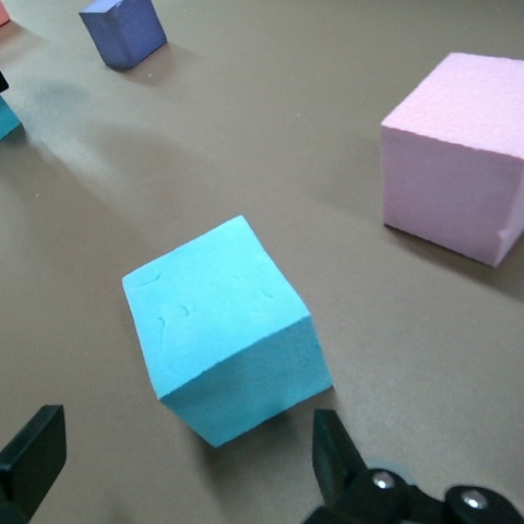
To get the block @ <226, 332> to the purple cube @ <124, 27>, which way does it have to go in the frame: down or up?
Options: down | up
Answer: up
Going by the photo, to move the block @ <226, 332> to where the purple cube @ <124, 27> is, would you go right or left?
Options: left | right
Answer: left
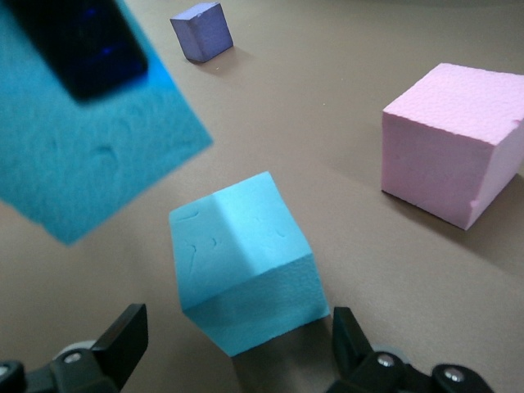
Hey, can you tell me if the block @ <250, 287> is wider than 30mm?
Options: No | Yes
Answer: Yes
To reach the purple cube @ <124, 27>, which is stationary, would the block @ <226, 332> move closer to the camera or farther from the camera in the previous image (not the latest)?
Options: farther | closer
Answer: farther
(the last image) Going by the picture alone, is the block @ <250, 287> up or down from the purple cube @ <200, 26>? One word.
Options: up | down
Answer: down
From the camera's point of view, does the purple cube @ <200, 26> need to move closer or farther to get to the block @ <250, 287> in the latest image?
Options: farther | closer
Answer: closer
